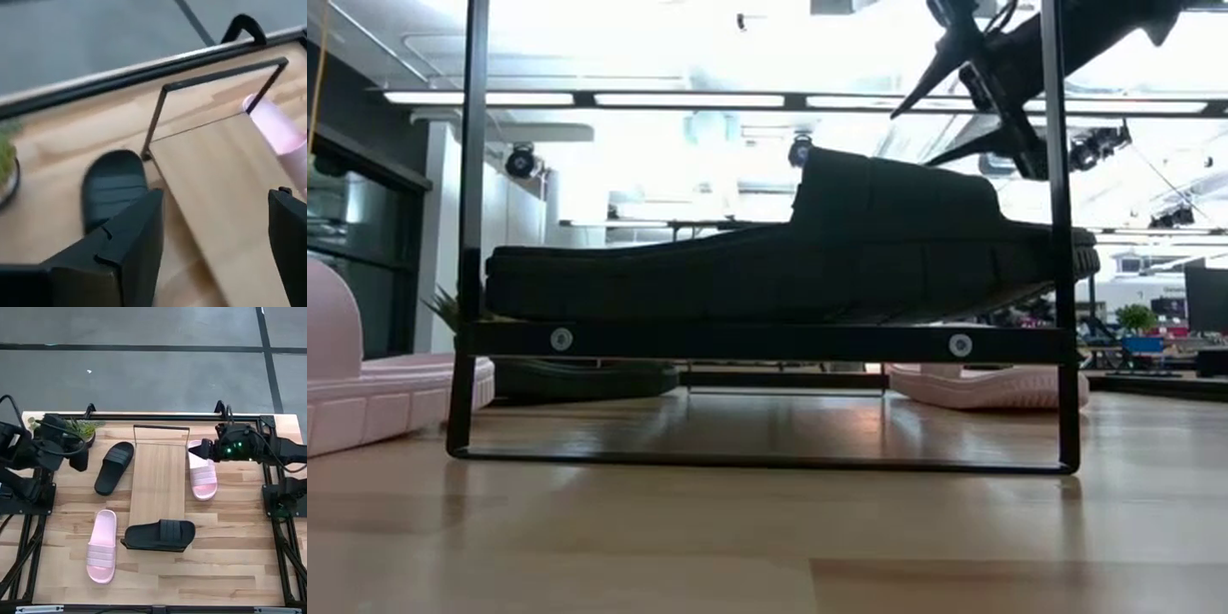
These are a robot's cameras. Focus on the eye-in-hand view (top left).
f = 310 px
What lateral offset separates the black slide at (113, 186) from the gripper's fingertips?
It comes to 0.120 m to the left.
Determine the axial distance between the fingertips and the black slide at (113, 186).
0.284 m from the fingertips.
